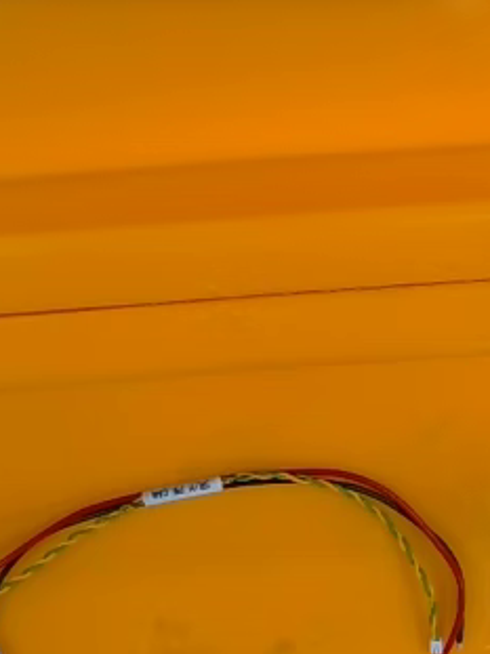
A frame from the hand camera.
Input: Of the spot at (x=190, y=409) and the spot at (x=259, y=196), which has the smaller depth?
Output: spot at (x=259, y=196)
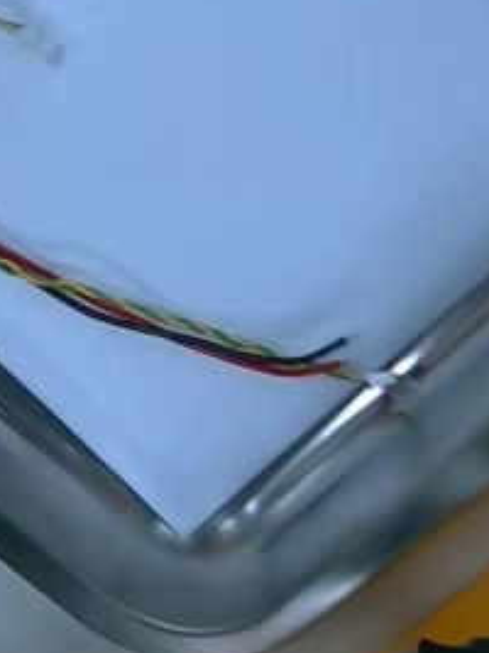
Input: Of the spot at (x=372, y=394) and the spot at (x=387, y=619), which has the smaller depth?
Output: spot at (x=372, y=394)
